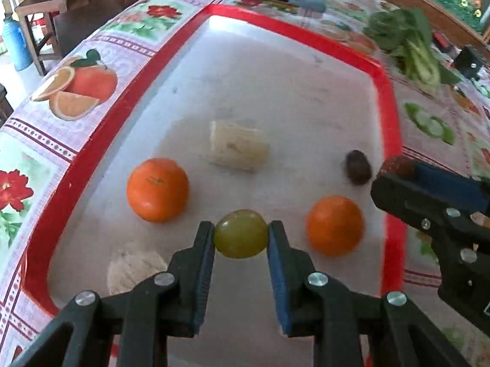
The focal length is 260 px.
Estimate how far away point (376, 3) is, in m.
0.425
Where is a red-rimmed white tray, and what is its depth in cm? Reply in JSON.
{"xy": [320, 98], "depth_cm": 22.9}
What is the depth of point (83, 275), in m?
0.122
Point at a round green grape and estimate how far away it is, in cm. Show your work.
Position in the image: (241, 230)
Endpoints: (214, 236), (267, 231)
Size in pixels = √((267 - 214)² + (236 - 231)²) = 53 px
Physical size ≈ 2.4 cm
Depth = focal length · physical size / size in pixels = 260 · 2.4 / 53 = 11.8 cm
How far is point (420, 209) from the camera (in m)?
0.096
